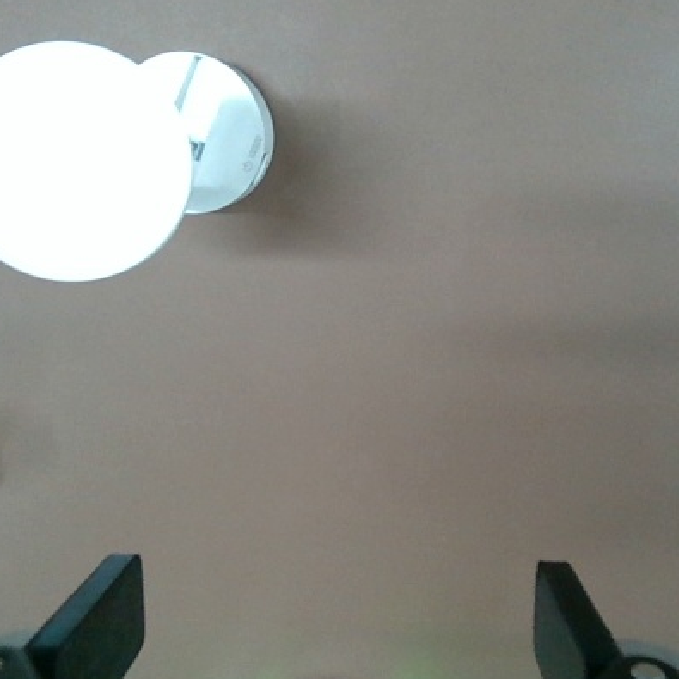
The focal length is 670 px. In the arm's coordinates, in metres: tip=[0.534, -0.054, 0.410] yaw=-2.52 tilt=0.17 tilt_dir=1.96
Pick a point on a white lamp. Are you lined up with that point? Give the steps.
White lamp: pixel (79, 152)
Spot straight below the gripper: (387, 300)
Error right in the image ≈ -0.140 m
Error up in the image ≈ 0.117 m
Image right, in the arm's axes = (cos(yaw), sin(yaw)) = (cos(-2.52), sin(-2.52)) = (-0.813, -0.582)
Image up, in the arm's axes = (-sin(yaw), cos(yaw)) = (0.582, -0.813)
Move = error right × image right + error up × image up = -0.140 × (-0.813, -0.582) + 0.117 × (0.582, -0.813) = (0.182, -0.014) m
Target = tip + move = (0.534, -0.054) + (0.182, -0.014) = (0.716, -0.068) m
Length of the move = √(0.182² + (-0.014)²) = 0.183 m
Lined up (within 0.02 m)? 0.183 ≥ 0.02, so no
